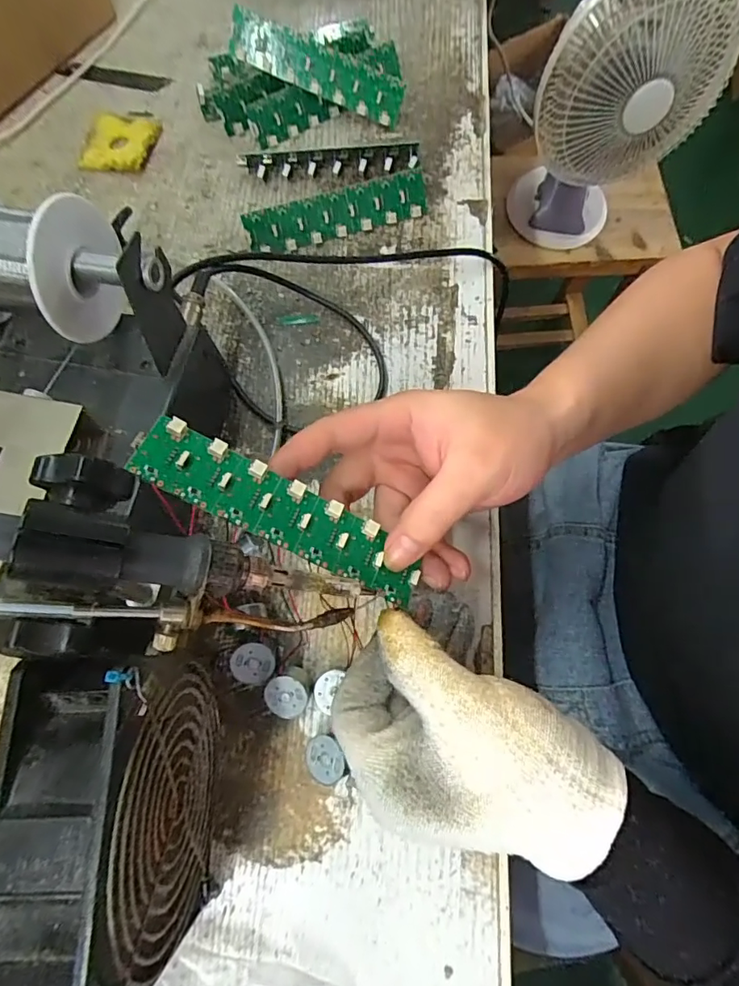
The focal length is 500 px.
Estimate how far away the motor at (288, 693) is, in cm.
27.3
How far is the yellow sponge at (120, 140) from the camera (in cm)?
41.5
